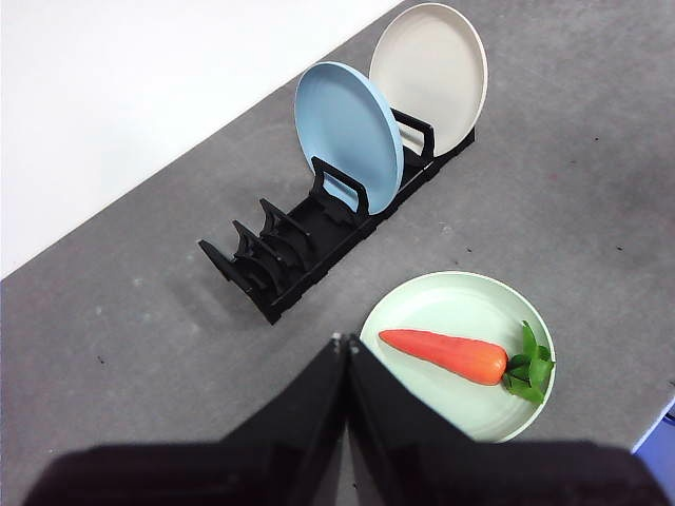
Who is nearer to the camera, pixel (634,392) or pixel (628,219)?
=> Pixel (634,392).
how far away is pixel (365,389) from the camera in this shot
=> About 97 mm.
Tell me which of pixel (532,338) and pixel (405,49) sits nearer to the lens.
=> Pixel (532,338).
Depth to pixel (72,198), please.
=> About 779 mm.
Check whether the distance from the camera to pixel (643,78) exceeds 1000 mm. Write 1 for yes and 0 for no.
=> 0
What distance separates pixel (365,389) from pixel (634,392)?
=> About 470 mm.
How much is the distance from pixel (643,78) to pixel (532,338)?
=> About 481 mm.
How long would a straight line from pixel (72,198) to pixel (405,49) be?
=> About 573 mm.
